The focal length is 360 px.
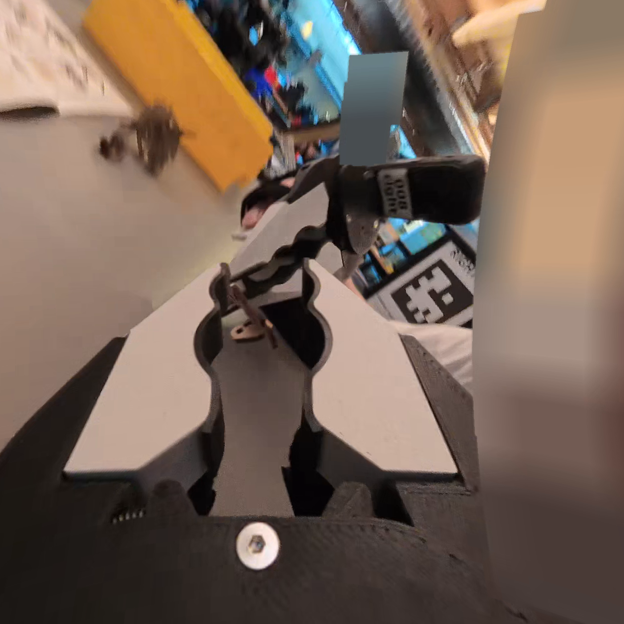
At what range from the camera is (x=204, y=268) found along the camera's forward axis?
35.4 cm

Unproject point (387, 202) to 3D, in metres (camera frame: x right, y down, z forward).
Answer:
(0.061, -0.090, 0.299)

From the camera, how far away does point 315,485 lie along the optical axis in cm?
29.7

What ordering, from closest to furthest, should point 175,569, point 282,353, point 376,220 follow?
point 175,569 < point 376,220 < point 282,353

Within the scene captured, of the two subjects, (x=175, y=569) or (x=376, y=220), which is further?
(x=376, y=220)

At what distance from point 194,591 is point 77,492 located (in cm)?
2.8

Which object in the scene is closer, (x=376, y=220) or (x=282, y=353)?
(x=376, y=220)

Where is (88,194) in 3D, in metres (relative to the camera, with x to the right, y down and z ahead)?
(-0.169, -0.090, 0.249)

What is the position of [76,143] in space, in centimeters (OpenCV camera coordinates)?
(-19.3, -13.9, 26.8)

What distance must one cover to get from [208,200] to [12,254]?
1.060 feet

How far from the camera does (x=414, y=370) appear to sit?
0.287ft

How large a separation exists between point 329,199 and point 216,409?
220mm

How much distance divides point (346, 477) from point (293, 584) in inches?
0.98

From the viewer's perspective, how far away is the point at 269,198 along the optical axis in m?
0.251

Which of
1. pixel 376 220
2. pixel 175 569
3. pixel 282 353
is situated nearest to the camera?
pixel 175 569

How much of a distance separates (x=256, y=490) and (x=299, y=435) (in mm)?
91

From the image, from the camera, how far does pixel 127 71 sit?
43.7cm

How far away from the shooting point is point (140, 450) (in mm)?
65

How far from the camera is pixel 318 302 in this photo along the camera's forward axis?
4.28 inches

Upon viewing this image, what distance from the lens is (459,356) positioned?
0.467m

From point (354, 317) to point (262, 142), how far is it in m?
0.472

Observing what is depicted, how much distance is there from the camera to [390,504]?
0.066 meters
